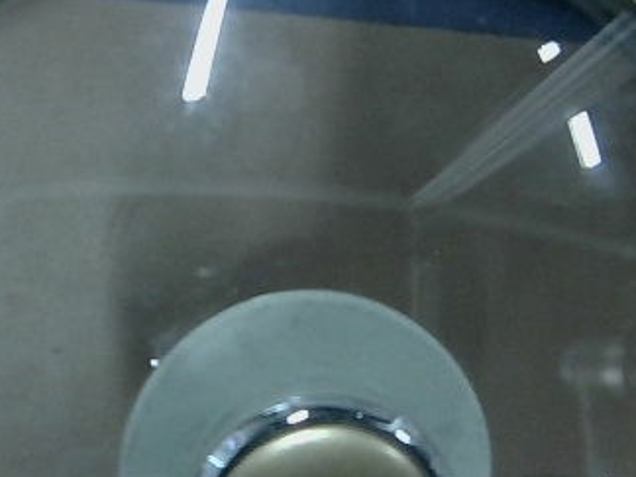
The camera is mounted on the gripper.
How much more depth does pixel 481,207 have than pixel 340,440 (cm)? 6.3
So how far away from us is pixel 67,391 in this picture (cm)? 20.1
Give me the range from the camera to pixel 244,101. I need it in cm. 19.8
